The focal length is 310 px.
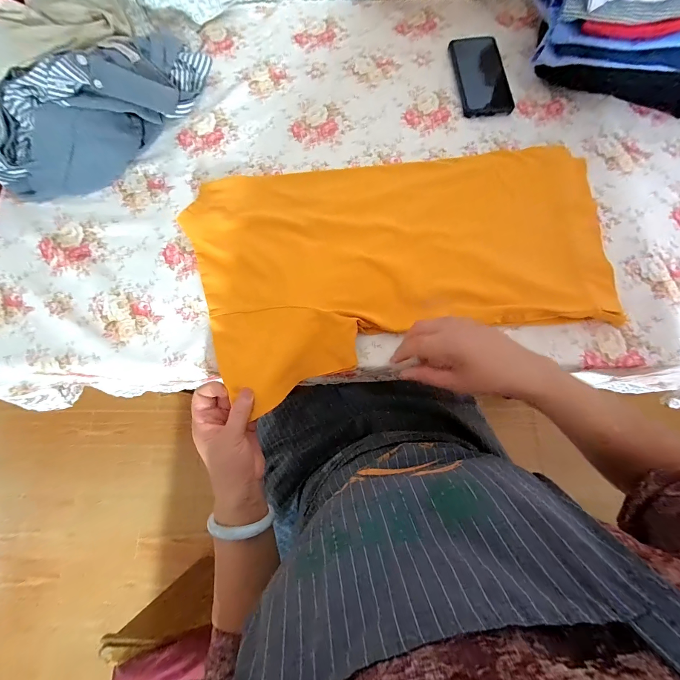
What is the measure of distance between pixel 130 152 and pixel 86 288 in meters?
0.229

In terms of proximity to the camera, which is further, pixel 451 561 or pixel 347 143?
pixel 347 143

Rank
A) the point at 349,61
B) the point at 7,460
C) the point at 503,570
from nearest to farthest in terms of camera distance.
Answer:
the point at 503,570 < the point at 349,61 < the point at 7,460

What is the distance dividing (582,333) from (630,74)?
0.401 meters

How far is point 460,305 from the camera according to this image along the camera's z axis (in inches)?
16.05

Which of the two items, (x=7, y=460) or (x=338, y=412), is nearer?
(x=338, y=412)

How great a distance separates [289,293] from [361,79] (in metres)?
0.401

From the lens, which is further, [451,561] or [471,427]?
[471,427]

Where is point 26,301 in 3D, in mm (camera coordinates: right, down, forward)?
(-440, -55, 431)

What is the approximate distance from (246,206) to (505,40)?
0.526 m

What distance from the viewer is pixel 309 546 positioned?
0.263 metres

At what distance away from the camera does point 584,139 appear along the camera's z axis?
0.471 meters

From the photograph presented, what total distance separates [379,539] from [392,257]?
322mm

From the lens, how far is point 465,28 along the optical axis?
0.528m

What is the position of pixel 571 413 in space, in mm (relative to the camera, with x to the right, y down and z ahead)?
(227, 72, 302)

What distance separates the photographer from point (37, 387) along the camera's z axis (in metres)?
0.545

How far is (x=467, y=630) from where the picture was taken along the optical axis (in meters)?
0.169

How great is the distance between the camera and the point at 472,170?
44.6 centimetres

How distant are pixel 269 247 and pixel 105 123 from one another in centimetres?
31.2

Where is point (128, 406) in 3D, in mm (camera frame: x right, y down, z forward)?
(-776, 245, 1132)

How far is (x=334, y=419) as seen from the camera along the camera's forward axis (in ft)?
2.015

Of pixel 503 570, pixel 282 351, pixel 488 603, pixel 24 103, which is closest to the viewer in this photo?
pixel 488 603

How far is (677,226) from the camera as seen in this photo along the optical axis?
43.8 cm
